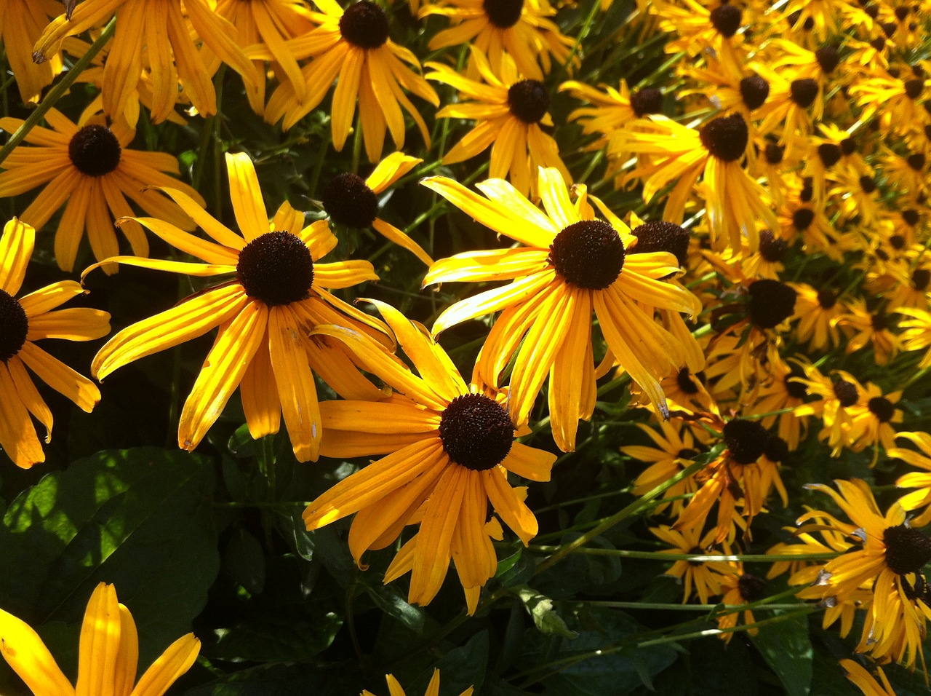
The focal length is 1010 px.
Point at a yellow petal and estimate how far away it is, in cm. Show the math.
Position in the image: (221, 373)
Opposite edges: (182, 447), (260, 302)
Size in pixels = √((260 - 182)² + (447 - 302)²) = 165 px
True size ≈ 3.7 cm
Distance = focal length × true size / size in pixels = 1010 × 3.7 / 165 = 22.6 cm
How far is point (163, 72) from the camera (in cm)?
24.9
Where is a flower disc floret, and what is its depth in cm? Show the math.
Position in the image: (588, 255)
Opposite edges: (549, 249), (622, 259)
Size in pixels = √((622 - 549)² + (259 - 249)²) = 74 px
True size ≈ 1.9 cm
Distance = focal length × true size / size in pixels = 1010 × 1.9 / 74 = 25.9 cm
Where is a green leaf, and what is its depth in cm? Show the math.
Position in the image: (544, 613)
Opposite edges: (519, 589), (568, 638)
Size in pixels = √((568 - 519)² + (638 - 589)²) = 69 px
True size ≈ 1.8 cm
Distance = focal length × true size / size in pixels = 1010 × 1.8 / 69 = 26.3 cm
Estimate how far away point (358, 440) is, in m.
0.234
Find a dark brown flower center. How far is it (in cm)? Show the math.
Position in the image: (276, 269)
Opposite edges: (239, 260), (313, 277)
Size in pixels = √((313 - 239)² + (277 - 260)²) = 76 px
True size ≈ 1.8 cm
Distance = focal length × true size / size in pixels = 1010 × 1.8 / 76 = 23.9 cm
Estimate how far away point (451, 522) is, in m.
0.232
